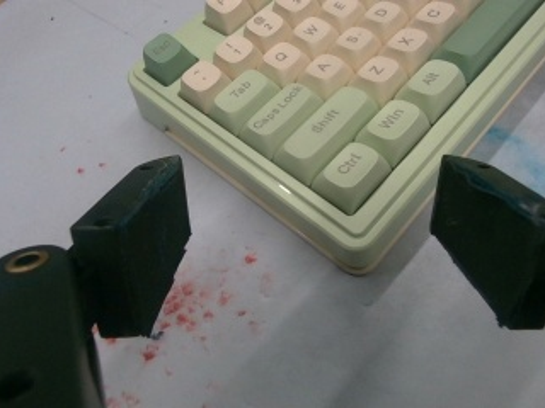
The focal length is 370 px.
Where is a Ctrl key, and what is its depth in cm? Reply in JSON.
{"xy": [358, 170], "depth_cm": 12.1}
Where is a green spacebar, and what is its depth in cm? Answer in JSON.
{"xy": [477, 39], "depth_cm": 13.9}
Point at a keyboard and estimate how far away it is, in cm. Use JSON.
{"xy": [319, 96], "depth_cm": 14.4}
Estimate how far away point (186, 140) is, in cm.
17.2
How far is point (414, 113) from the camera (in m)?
0.127
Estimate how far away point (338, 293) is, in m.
0.132
